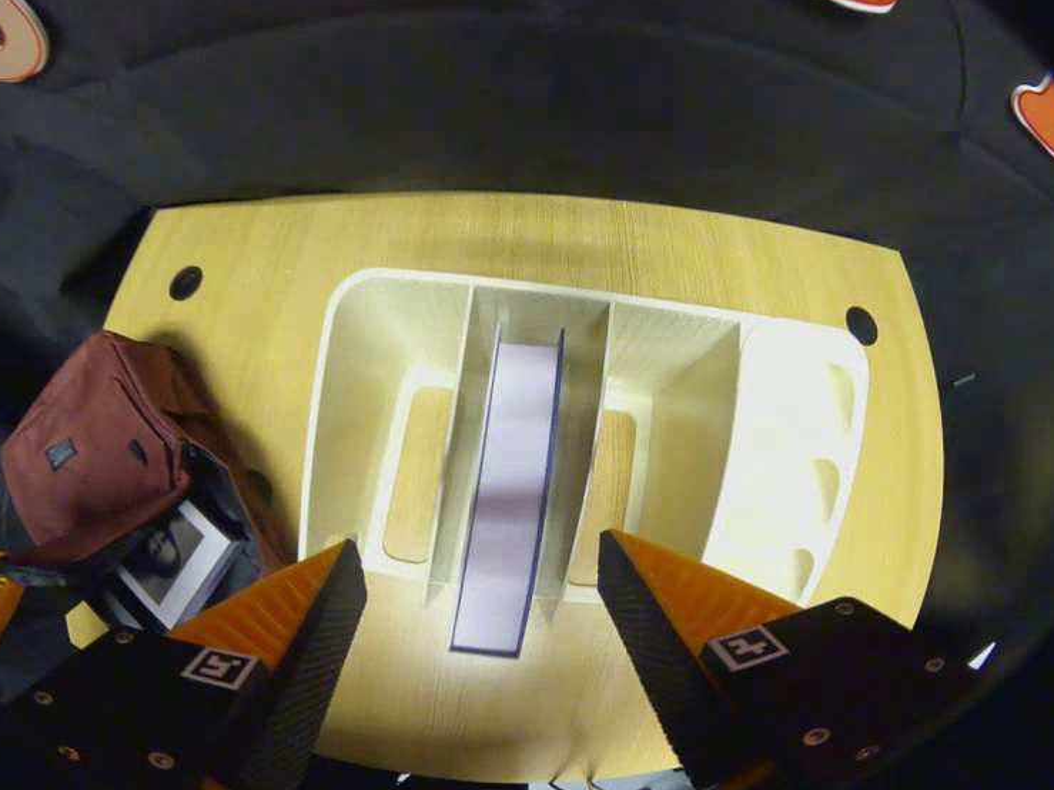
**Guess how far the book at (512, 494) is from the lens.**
17.5 centimeters

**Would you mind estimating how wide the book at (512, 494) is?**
2.9 centimeters

